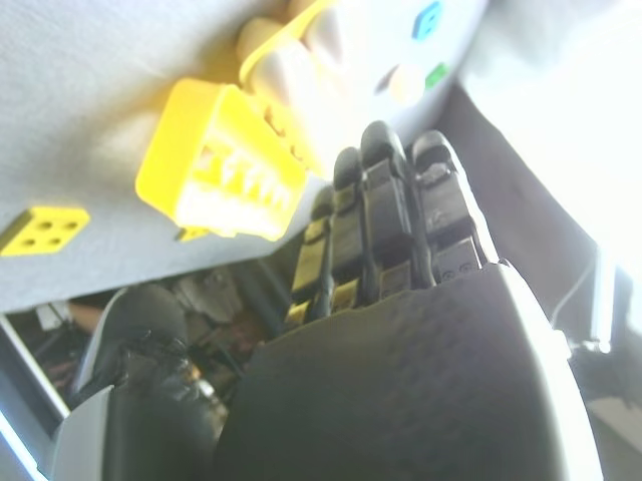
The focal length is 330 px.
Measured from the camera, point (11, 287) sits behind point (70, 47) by 0.11 metres.
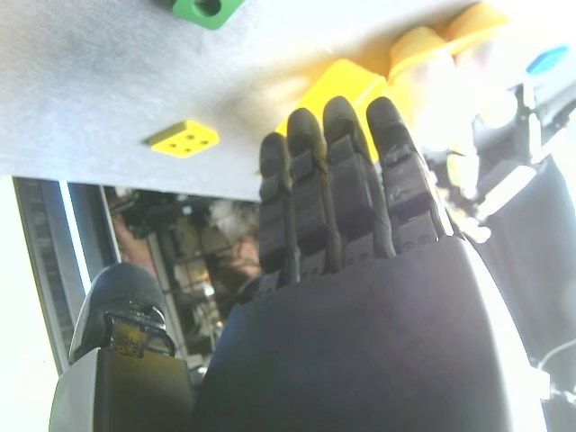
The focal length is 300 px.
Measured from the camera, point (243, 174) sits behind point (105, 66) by 0.25 metres.
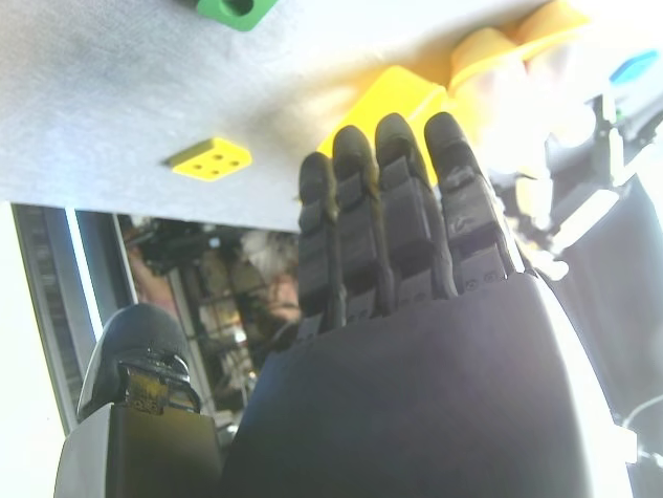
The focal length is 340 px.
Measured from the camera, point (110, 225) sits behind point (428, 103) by 0.31 metres.
